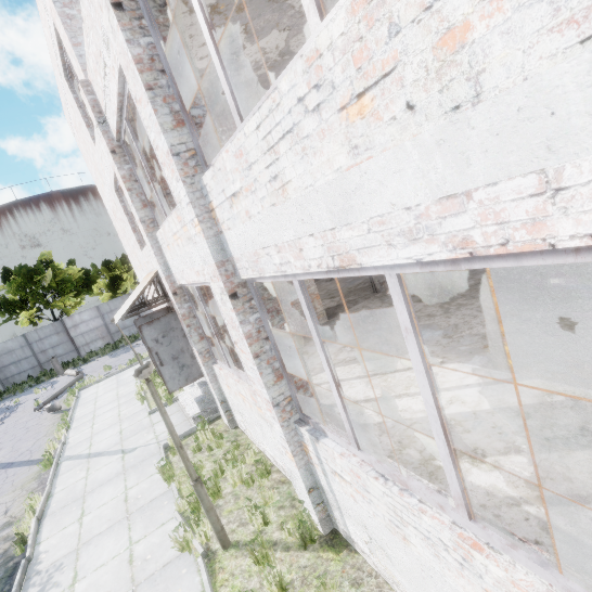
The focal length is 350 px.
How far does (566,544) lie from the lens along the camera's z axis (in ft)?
10.1

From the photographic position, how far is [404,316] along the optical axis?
236cm

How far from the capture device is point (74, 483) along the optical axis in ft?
30.0

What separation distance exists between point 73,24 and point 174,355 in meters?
8.22

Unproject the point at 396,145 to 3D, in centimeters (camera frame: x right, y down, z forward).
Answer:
(49, -74, 176)

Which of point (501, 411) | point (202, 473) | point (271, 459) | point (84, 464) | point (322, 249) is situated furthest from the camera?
point (84, 464)

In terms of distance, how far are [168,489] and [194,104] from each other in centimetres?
763

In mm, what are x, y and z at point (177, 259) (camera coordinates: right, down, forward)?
(-2522, -764, 7202)

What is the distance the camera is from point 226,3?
5.25 m

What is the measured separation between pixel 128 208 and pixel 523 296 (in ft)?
37.9

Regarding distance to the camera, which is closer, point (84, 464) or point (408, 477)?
point (408, 477)

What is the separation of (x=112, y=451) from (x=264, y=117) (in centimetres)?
1115

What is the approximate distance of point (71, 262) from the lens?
32.9 metres

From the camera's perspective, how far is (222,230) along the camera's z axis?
4.24 metres

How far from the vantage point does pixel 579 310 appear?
6.75 m

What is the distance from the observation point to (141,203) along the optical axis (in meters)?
8.04

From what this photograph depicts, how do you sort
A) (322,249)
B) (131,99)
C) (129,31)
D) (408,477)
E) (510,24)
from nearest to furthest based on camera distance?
(510,24) → (322,249) → (408,477) → (129,31) → (131,99)

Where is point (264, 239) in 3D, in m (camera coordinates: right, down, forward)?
(-0.32, -0.55, 3.39)

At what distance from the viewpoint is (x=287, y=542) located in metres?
5.32

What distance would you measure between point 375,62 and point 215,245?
3081mm

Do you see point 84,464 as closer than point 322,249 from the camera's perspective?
No

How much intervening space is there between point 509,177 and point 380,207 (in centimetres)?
70
